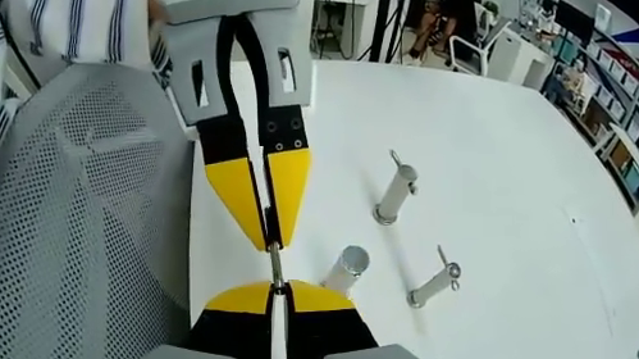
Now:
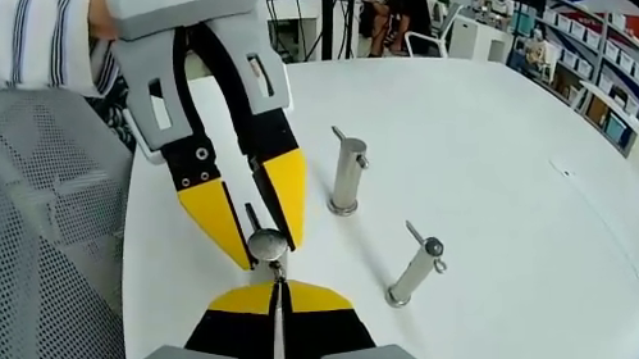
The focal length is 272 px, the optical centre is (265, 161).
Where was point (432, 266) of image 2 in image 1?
[449, 283]
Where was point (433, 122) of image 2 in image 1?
[468, 147]
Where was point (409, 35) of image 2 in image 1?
[453, 39]
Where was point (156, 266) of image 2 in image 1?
[222, 247]
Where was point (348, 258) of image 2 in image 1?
[383, 262]
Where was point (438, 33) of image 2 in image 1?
[482, 43]
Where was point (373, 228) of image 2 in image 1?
[405, 239]
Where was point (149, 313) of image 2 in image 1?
[214, 290]
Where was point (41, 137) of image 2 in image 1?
[111, 113]
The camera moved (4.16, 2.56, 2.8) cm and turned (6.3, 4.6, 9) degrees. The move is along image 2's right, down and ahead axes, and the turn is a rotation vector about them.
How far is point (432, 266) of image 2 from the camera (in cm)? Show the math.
Same point in image 1: (449, 283)
Lens distortion: too large to triangulate
Estimated depth ≈ 11.4 cm
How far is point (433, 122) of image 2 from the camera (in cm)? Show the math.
Same point in image 1: (468, 147)
Lens distortion: too large to triangulate
Estimated depth ≈ 33.1 cm
